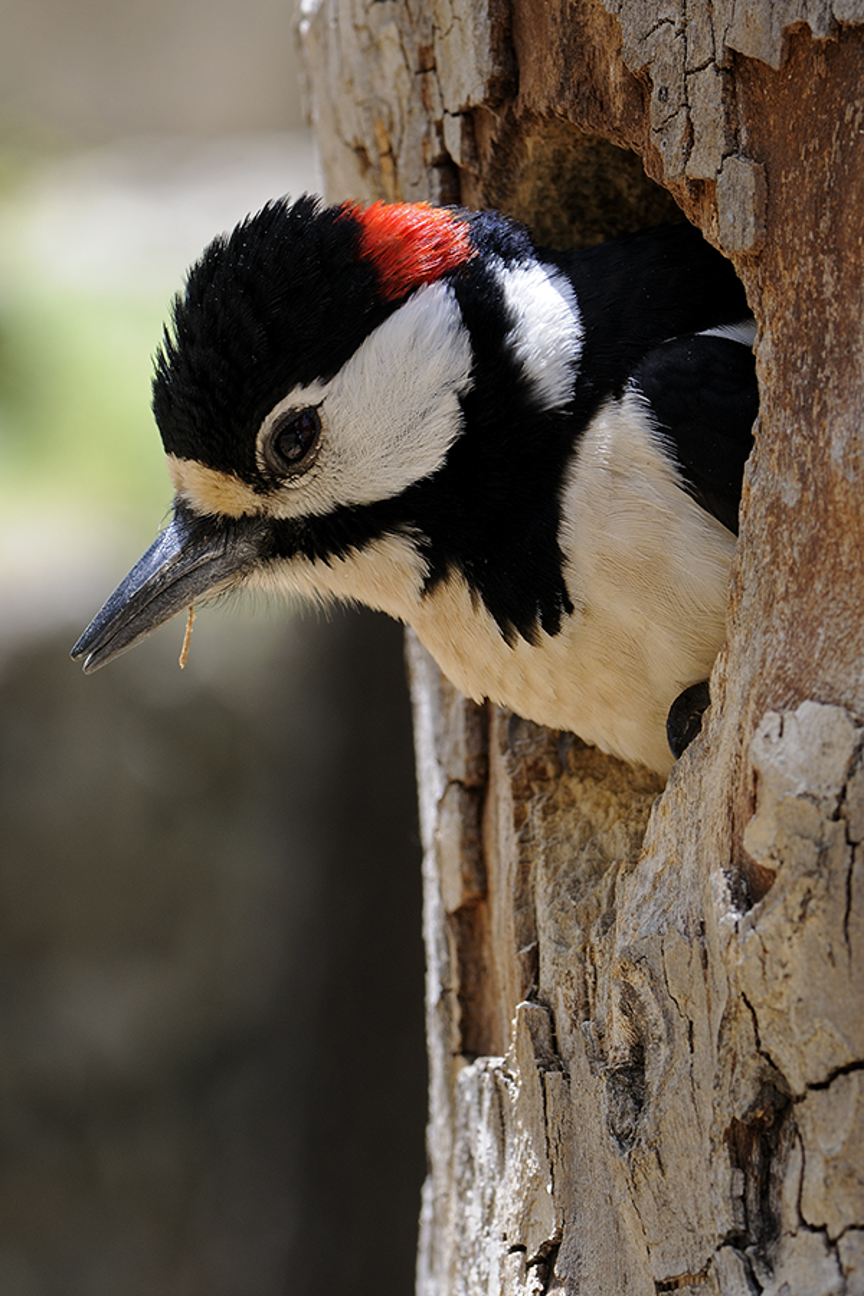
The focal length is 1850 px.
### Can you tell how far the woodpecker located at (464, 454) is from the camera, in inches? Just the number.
8.7

